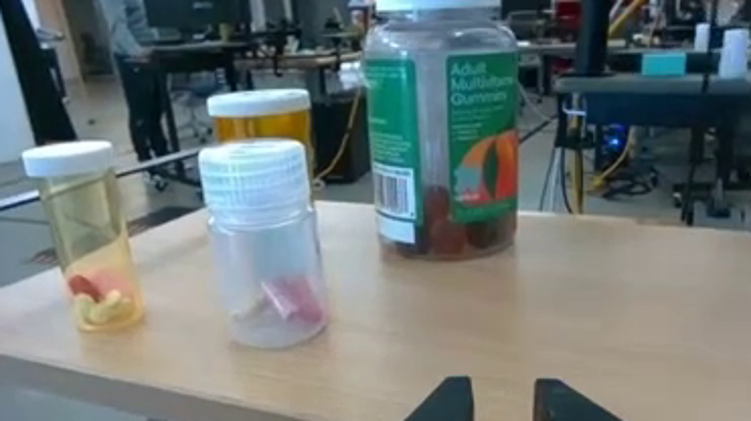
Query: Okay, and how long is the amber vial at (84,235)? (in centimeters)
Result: I'd guess 6.3 cm.
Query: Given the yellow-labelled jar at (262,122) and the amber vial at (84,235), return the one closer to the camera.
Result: Going with the amber vial.
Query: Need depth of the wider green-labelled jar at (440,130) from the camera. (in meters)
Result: It's about 0.255 m away.
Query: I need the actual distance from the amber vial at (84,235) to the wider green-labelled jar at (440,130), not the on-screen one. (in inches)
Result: About 5.2 in apart.
